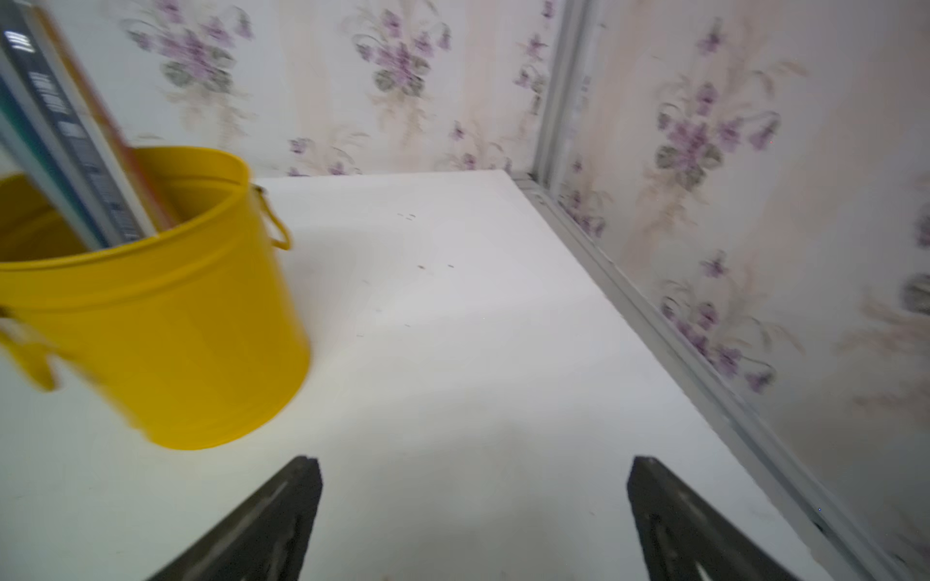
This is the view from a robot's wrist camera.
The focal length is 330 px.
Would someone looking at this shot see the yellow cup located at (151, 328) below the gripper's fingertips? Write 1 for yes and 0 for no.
0

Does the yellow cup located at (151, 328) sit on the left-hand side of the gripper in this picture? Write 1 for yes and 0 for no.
1

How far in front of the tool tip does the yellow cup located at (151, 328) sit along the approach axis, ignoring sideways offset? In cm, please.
5.5

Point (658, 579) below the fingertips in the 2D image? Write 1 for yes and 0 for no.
1

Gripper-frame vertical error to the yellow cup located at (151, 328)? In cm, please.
1.1 up

